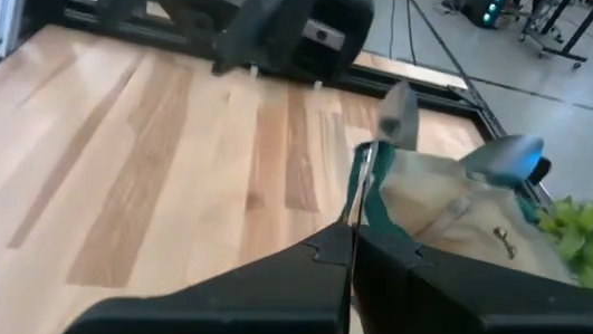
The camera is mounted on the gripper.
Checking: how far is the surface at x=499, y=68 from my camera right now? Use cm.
364.7
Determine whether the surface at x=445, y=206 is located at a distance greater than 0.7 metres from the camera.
No
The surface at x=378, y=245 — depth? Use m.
0.076
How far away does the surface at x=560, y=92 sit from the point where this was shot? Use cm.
362.2
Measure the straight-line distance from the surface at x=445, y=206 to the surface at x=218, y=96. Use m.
0.359
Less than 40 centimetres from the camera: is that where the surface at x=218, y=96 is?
No
